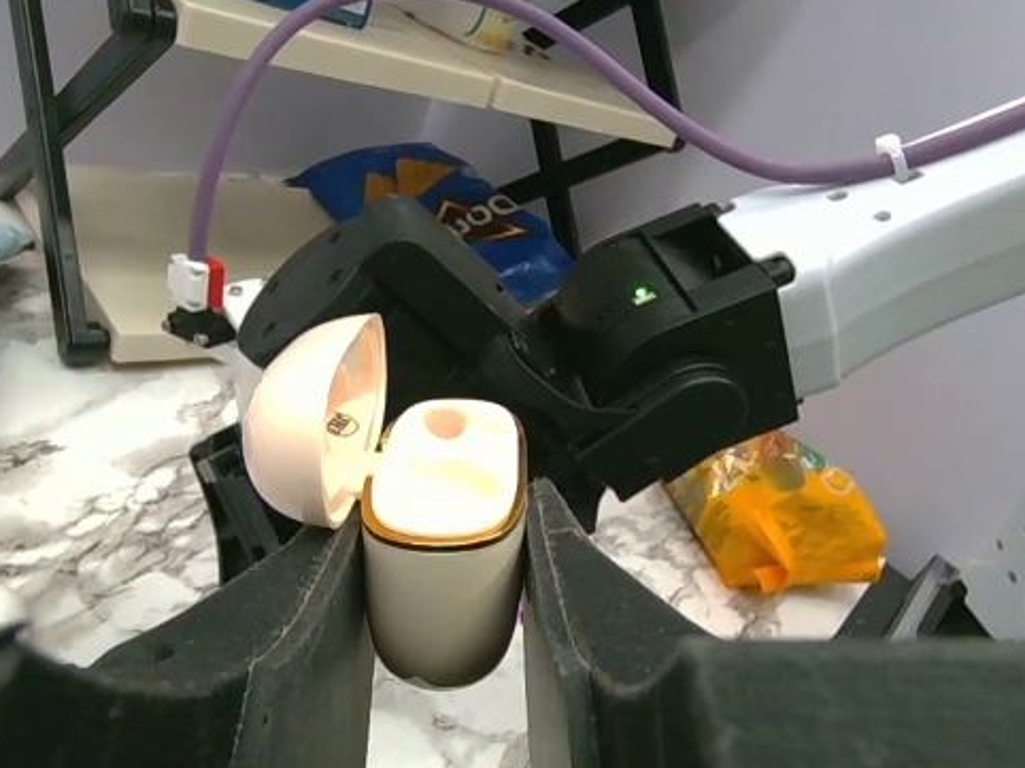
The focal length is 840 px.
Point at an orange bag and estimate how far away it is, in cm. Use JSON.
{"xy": [777, 515], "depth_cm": 60.6}
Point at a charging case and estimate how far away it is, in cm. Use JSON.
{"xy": [437, 479], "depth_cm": 11.9}
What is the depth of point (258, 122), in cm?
82.5
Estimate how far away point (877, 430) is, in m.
0.774
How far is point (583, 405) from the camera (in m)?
0.273
